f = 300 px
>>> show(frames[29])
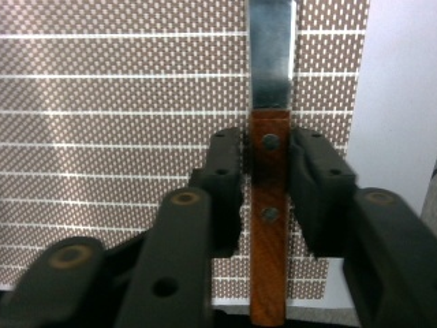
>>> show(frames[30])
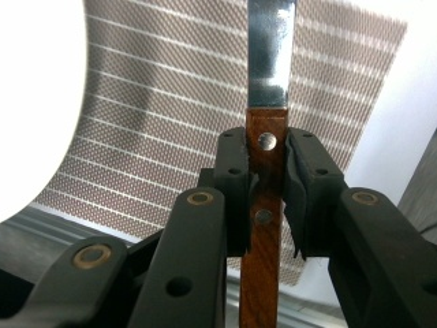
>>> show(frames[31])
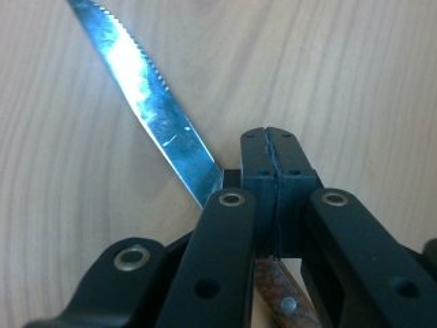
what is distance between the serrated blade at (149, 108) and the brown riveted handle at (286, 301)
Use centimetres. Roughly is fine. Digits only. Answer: 9
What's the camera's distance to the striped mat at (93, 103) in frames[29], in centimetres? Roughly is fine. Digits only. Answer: 12
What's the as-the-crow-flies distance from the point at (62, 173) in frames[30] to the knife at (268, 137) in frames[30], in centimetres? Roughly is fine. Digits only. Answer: 13
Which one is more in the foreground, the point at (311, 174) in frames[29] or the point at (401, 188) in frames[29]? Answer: point at (311, 174) in frames[29]
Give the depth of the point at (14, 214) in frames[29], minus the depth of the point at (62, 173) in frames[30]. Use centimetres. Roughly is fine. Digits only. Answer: -3
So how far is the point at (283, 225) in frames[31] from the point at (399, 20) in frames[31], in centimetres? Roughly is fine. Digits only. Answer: 10
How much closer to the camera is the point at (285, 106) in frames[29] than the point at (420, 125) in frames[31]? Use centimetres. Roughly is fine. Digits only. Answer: 2
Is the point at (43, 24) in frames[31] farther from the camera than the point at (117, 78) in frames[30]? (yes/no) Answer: no
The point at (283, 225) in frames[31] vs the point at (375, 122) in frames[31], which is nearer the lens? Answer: point at (283, 225) in frames[31]
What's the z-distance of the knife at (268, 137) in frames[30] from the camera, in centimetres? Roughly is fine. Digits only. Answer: 10
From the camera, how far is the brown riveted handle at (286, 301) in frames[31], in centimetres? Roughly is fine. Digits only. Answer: 10
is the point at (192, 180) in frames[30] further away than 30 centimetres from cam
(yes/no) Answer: no
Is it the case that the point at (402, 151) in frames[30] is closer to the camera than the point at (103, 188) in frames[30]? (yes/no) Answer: yes
